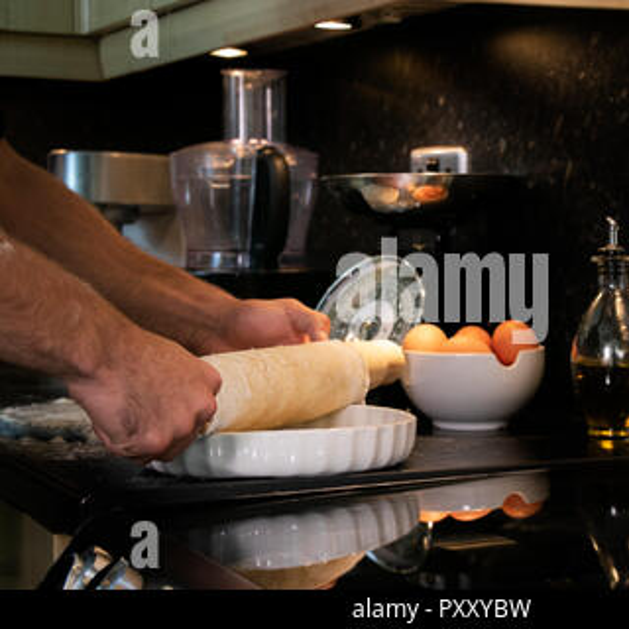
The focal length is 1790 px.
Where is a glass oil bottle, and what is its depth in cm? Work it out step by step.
Pixel: (614, 352)
Endpoints: (612, 219), (614, 439)
Size in the image = √((614 − 612)² + (439 − 219)²) = 220 px
Actual size ≈ 22.8 cm
Depth = focal length × actual size / size in the image = 1790 × 22.8 / 220 = 185.5 cm
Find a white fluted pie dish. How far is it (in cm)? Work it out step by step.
Pixel: (303, 447)
Endpoints: (152, 466), (413, 433)
Size in the image = √((413 − 152)² + (466 − 433)²) = 263 px
Actual size ≈ 23.9 cm
Depth = focal length × actual size / size in the image = 1790 × 23.9 / 263 = 162.7 cm
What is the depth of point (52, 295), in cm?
150.6
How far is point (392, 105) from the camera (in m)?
2.60
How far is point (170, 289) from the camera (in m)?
2.01
